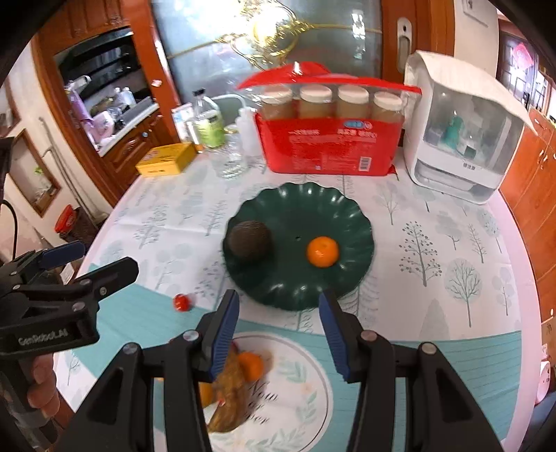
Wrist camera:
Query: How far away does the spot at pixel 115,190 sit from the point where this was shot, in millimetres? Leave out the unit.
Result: 1030
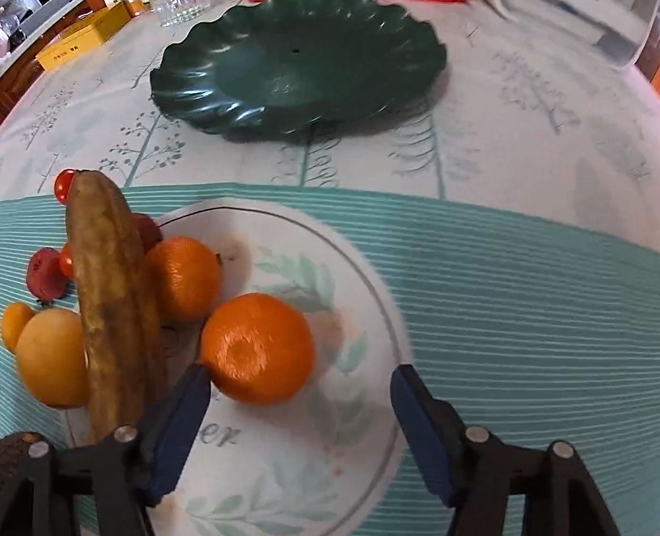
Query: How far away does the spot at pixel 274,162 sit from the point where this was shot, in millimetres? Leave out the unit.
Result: 188
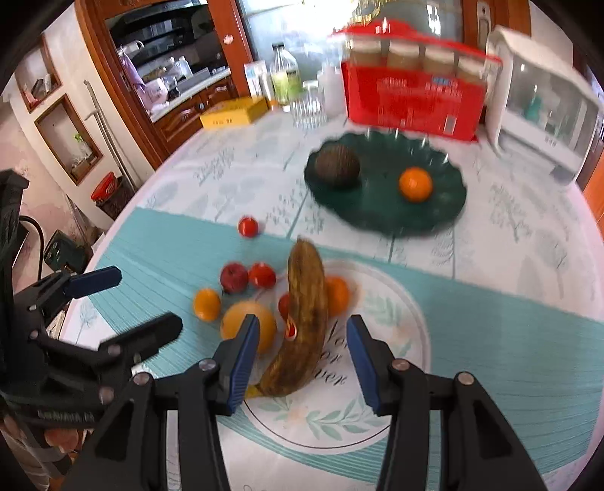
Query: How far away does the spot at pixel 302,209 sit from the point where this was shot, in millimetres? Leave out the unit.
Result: 313
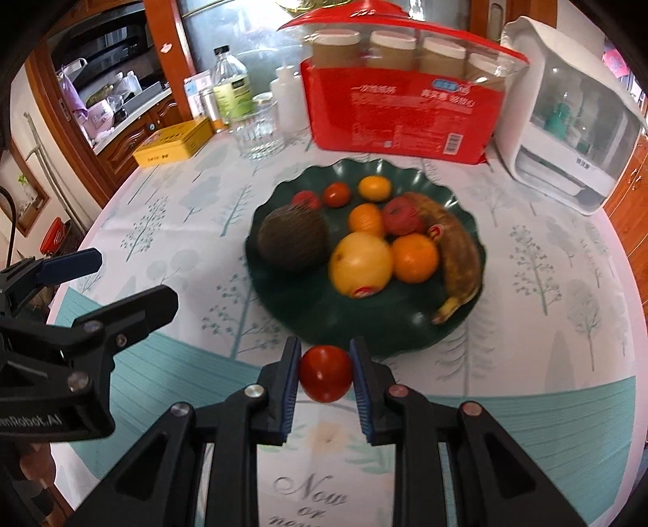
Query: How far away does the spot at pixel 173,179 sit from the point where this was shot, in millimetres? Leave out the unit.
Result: 367
